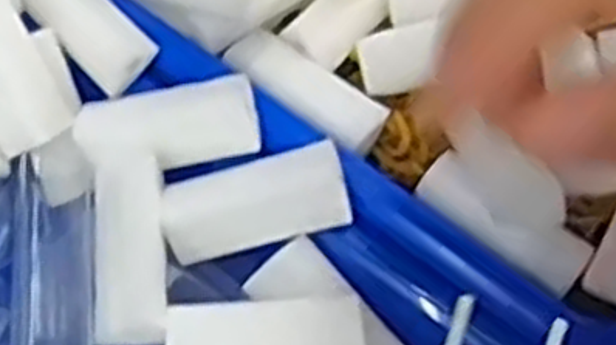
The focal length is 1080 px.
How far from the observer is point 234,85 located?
0.892ft

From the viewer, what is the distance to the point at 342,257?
270 millimetres

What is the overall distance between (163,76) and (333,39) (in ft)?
0.167

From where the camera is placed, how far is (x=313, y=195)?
0.879ft

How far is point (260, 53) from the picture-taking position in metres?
0.293

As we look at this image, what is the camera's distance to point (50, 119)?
0.876ft

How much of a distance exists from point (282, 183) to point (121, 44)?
57 millimetres

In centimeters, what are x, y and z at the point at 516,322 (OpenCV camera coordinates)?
(5.0, 3.6, 26.4)

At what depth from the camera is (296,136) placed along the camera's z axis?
0.278m

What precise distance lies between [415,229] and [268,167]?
4.0 cm

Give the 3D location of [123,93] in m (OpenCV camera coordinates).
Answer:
(-0.048, -0.021, 0.279)

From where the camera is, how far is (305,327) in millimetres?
249

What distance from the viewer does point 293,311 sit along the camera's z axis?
251 millimetres

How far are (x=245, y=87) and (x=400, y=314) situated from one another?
68 mm

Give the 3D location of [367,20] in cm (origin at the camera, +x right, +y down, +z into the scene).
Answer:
(1.7, -4.3, 30.3)

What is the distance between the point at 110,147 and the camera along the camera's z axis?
0.888ft

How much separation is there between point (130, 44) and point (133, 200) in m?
0.043
